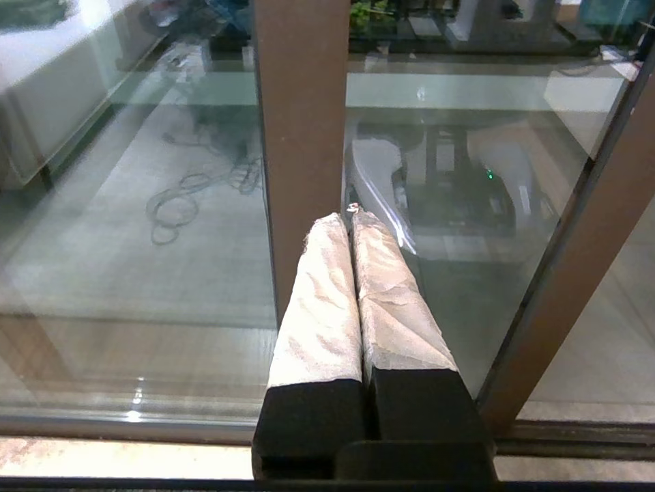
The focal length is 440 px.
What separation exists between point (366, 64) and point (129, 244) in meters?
0.40

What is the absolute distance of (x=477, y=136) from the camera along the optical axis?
1.701ft

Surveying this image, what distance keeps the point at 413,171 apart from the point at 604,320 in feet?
1.54

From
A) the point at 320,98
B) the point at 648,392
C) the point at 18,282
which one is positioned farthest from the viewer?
the point at 648,392

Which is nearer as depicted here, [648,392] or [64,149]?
[64,149]

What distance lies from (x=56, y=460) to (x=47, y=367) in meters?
0.21

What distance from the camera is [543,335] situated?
30.47 inches

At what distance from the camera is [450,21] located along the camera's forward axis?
0.43 meters

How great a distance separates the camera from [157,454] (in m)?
0.89

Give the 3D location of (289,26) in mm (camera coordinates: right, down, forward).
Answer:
(-33, -190, 385)

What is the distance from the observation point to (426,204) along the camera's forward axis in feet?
1.93

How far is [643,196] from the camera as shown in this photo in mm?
570

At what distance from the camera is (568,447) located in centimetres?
100.6

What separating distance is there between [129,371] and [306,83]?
684 millimetres

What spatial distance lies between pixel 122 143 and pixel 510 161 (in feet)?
1.50

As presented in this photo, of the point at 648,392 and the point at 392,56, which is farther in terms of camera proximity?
the point at 648,392

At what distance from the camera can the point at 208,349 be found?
788 mm

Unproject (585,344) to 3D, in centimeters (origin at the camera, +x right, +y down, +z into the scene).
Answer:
(46.2, 17.7, 80.8)

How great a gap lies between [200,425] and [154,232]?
49.3 cm

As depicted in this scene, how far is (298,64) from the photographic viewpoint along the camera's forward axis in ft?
1.34

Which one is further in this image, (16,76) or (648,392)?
(648,392)

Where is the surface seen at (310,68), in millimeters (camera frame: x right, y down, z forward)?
(-16, -164, 410)

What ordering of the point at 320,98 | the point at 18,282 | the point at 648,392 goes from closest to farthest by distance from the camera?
the point at 320,98 → the point at 18,282 → the point at 648,392
